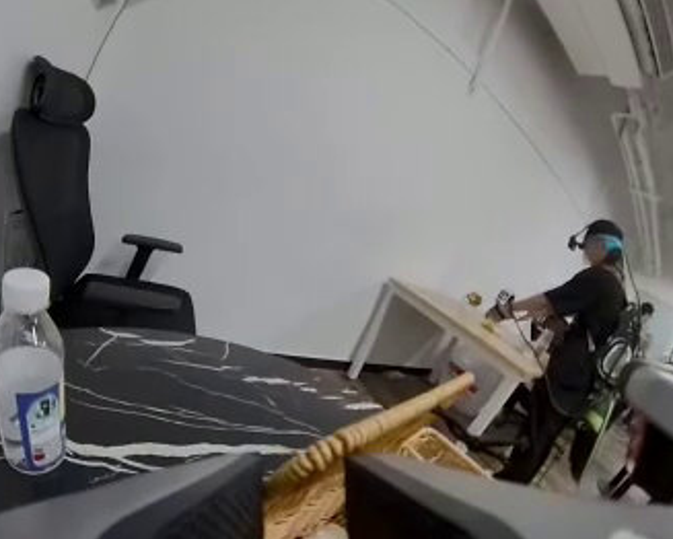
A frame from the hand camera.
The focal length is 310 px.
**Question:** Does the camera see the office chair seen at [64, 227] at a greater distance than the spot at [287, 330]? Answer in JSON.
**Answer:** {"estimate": false}

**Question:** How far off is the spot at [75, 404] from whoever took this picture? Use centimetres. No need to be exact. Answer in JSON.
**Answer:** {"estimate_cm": 24}

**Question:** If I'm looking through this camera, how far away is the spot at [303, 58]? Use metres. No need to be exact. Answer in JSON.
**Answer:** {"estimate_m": 1.26}

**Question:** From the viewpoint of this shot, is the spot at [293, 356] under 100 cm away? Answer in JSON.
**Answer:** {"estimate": false}

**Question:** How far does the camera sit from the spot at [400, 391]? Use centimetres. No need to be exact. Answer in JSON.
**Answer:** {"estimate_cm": 207}

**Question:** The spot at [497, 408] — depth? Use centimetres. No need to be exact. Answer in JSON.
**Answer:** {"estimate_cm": 118}

